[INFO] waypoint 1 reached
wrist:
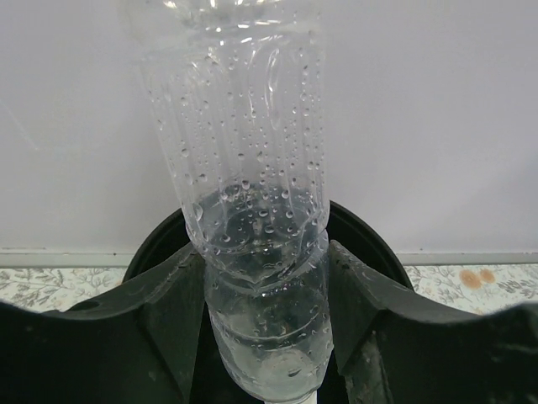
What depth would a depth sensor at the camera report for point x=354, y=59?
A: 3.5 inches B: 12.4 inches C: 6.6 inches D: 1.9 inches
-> B
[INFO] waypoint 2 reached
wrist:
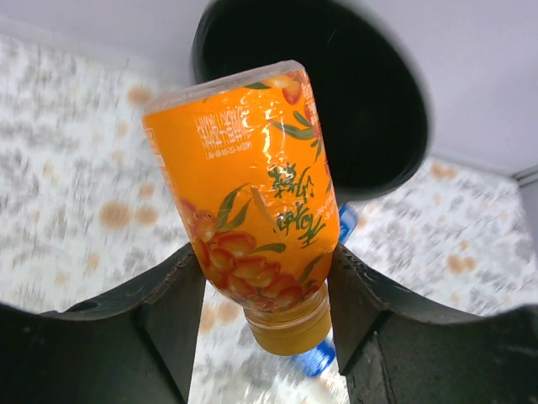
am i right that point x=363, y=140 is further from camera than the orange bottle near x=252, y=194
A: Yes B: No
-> A
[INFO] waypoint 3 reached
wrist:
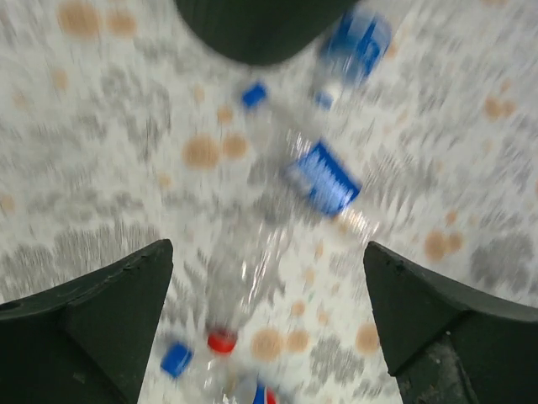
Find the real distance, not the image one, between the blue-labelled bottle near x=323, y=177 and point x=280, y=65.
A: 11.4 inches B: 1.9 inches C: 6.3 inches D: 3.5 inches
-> C
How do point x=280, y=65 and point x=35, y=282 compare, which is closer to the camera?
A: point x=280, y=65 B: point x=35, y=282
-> B
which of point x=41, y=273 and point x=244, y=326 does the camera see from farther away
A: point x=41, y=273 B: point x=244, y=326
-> B
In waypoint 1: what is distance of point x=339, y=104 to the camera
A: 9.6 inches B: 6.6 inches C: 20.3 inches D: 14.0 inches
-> D
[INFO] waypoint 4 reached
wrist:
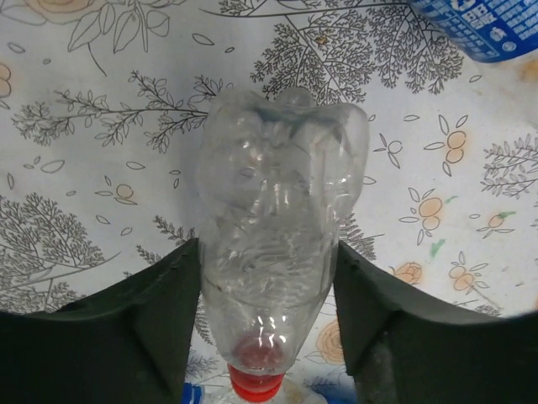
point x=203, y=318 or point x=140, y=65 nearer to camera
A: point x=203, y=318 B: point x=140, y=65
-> B
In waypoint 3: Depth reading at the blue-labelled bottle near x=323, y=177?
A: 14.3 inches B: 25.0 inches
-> A
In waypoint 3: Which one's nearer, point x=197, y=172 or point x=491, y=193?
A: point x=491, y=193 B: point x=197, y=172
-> B
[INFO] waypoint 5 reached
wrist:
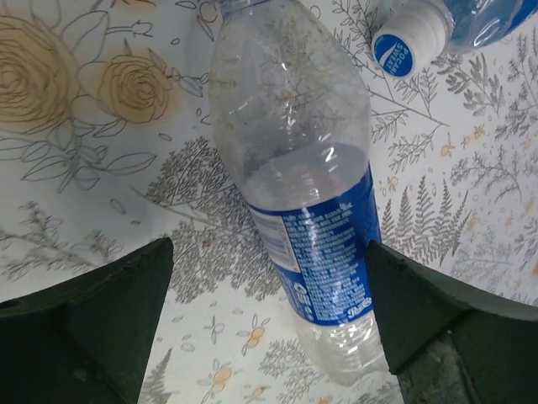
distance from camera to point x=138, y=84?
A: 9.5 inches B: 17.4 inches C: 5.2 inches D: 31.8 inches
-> C
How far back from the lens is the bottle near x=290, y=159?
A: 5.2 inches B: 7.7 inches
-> A
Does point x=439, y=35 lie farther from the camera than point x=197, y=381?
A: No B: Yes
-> A
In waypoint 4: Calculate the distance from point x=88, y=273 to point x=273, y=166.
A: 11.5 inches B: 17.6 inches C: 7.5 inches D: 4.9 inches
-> D
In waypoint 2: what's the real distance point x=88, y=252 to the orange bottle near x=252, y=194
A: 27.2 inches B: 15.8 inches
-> B
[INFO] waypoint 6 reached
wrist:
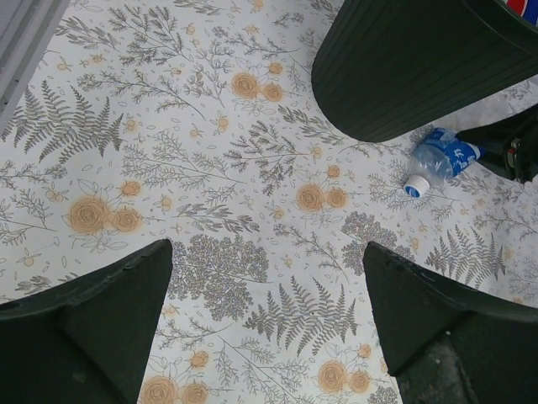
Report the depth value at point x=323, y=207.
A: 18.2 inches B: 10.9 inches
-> A
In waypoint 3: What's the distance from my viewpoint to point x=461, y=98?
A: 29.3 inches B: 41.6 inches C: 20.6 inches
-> C
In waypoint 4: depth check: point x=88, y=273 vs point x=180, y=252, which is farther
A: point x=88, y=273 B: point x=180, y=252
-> A
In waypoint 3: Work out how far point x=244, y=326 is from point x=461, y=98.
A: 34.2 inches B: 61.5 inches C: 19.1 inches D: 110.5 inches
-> C
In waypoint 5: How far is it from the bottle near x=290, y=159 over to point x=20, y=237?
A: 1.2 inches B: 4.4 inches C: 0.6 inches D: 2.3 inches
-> B
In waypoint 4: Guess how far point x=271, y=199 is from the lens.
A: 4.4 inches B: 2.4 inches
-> A
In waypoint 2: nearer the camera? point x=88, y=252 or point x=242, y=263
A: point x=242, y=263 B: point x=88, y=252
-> A
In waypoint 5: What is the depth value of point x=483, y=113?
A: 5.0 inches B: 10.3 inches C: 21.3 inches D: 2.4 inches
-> B
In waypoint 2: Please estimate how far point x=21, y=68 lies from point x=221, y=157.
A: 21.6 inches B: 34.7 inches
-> A
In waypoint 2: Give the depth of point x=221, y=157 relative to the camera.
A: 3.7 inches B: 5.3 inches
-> A
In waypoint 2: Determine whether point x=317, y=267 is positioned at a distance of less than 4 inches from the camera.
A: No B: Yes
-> A
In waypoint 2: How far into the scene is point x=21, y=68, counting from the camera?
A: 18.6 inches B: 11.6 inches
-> A
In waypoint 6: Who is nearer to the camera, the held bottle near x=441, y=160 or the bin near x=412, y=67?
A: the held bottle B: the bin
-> B
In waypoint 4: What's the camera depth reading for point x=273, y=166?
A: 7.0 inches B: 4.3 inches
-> B
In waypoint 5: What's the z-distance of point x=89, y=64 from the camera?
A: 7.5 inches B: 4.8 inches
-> B
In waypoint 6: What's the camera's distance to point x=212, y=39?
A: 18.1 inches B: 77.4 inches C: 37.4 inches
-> A
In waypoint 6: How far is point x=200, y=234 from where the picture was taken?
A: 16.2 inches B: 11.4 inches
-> A
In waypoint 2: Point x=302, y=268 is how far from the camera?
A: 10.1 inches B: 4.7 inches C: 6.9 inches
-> B
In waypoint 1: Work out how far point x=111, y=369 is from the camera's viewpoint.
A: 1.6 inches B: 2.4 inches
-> B
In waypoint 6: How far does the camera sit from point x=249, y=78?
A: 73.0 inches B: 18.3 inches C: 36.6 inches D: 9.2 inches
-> B
